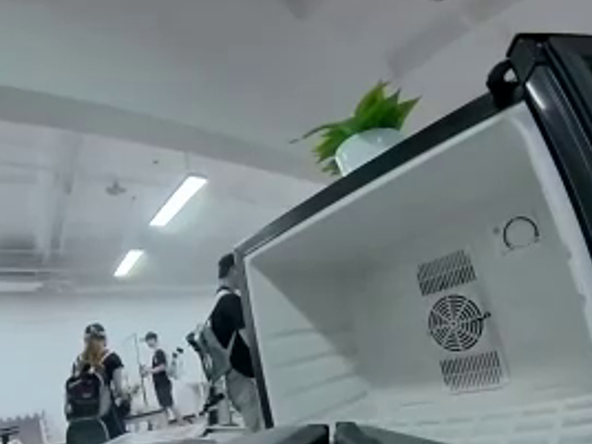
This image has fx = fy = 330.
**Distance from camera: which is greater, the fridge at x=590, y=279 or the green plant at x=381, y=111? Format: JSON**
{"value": "green plant"}

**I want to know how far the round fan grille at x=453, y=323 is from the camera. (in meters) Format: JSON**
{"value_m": 0.45}

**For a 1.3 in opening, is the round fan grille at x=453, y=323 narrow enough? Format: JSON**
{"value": false}

